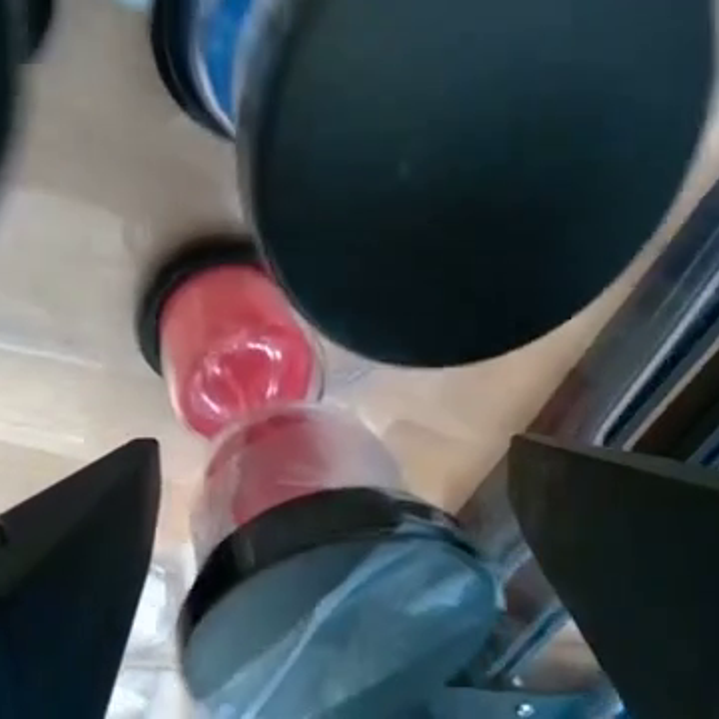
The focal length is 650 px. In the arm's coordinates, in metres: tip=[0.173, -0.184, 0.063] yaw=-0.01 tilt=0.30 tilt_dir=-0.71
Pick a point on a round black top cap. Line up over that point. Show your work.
Round black top cap: at (472, 128)
Going straight down, the gripper lands at: (343, 467)
Error right in the image ≈ 0.001 m
Error up in the image ≈ 0.060 m
Image right, in the arm's axes = (cos(yaw), sin(yaw)) = (cos(-0.01), sin(-0.01)) = (1.000, -0.010)
Image up, in the arm's axes = (-sin(yaw), cos(yaw)) = (0.010, 1.000)
Move = error right × image right + error up × image up = 0.001 × (1.000, -0.010) + 0.060 × (0.010, 1.000) = (0.002, 0.060) m
Target = tip + move = (0.173, -0.184) + (0.002, 0.060) = (0.175, -0.124) m
Length of the move = √(0.002² + 0.060²) = 0.060 m
Lined up already (within 0.02 m)? 0.060 ≥ 0.02, so no
